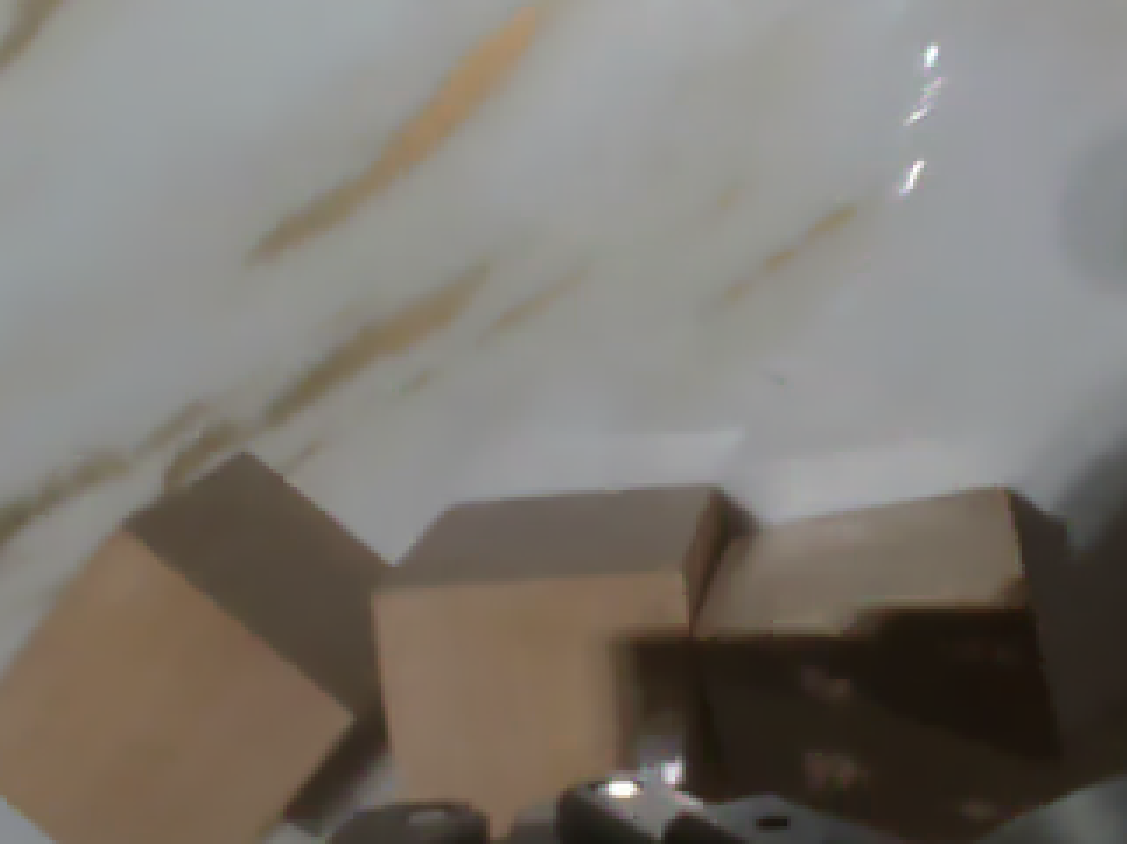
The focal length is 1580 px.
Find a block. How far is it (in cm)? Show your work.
Pixel: (183, 695)
Opposite edges: (60, 841), (332, 521)
Size in pixels = √((332 - 60)² + (841 - 521)²) = 420 px
Actual size ≈ 6.7 cm
Depth = focal length × actual size / size in pixels = 1580 × 6.7 / 420 = 25.2 cm
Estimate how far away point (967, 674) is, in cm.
22.5
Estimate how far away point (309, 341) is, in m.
0.283
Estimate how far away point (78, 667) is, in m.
0.246
